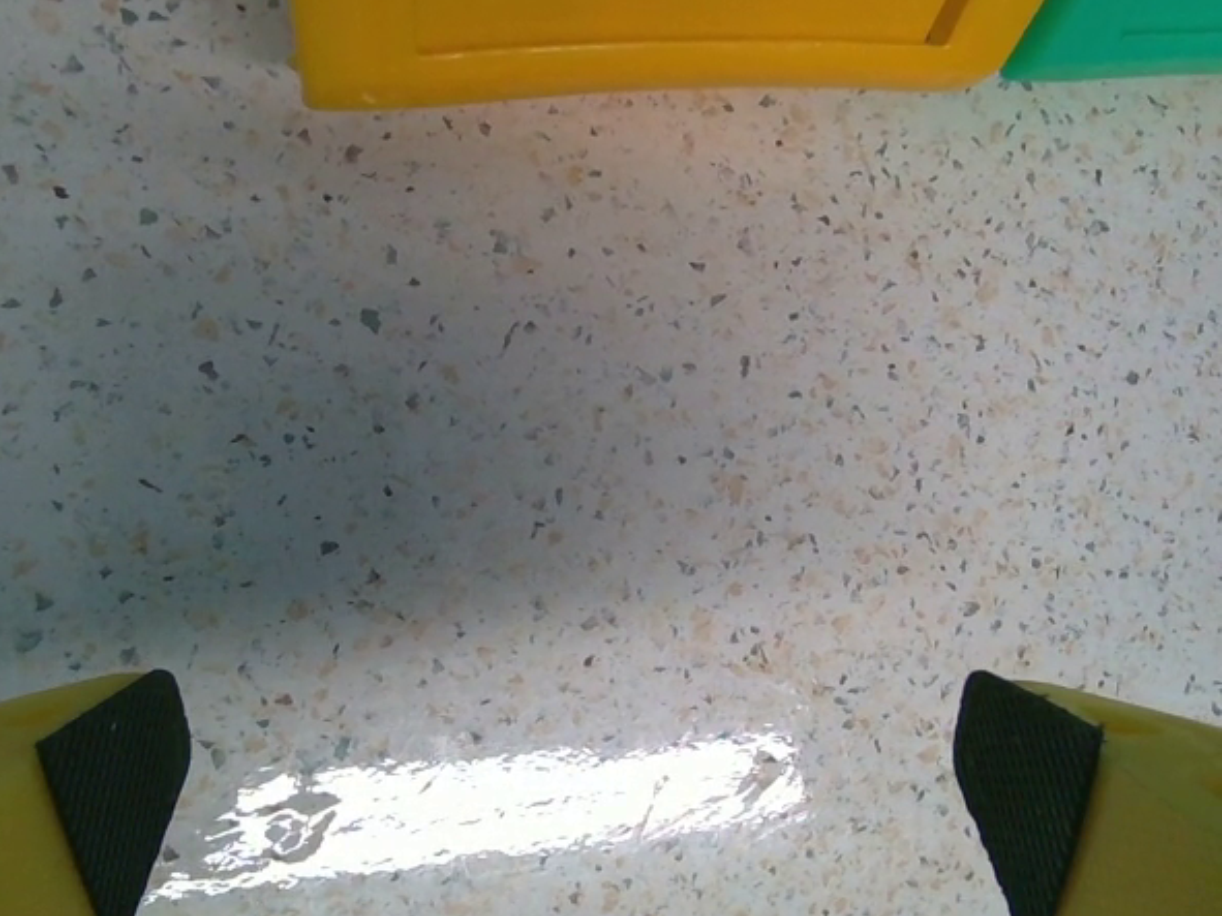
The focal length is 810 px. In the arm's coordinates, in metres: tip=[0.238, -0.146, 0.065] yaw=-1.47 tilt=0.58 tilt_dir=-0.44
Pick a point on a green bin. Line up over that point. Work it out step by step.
Green bin: at (1140, 1)
Going straight down, the gripper lands at: (475, 619)
Offset right in the picture: about 0.105 m
Offset up in the picture: about 0.109 m
Picture right, in the arm's axes = (cos(yaw), sin(yaw)) = (cos(-1.47), sin(-1.47)) = (0.101, -0.995)
Picture up, in the arm's axes = (-sin(yaw), cos(yaw)) = (0.995, 0.101)
Move = offset right * picture right + offset up * picture up = 0.105 * (0.101, -0.995) + 0.109 * (0.995, 0.101) = (0.119, -0.093) m
Goal = tip + move = (0.238, -0.146) + (0.119, -0.093) = (0.357, -0.239) m
Distance to move = sqrt(0.119^2 + (-0.093)^2) = 0.151 m
Lined up to begin with (within 0.02 m)? 0.151 >= 0.02, so no
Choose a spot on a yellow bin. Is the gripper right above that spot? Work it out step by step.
Yellow bin: at (644, 15)
Going straight down, the gripper lands at: (475, 619)
Offset right in the picture: about 0.017 m
Offset up in the picture: about 0.095 m
Picture right, in the arm's axes = (cos(yaw), sin(yaw)) = (cos(-1.47), sin(-1.47)) = (0.101, -0.995)
Picture up, in the arm's axes = (-sin(yaw), cos(yaw)) = (0.995, 0.101)
Move = offset right * picture right + offset up * picture up = 0.017 * (0.101, -0.995) + 0.095 * (0.995, 0.101) = (0.096, -0.007) m
Goal = tip + move = (0.238, -0.146) + (0.096, -0.007) = (0.334, -0.153) m
Distance to move = sqrt(0.096^2 + (-0.007)^2) = 0.096 m
Lined up (within 0.02 m)? 0.096 >= 0.02, so no
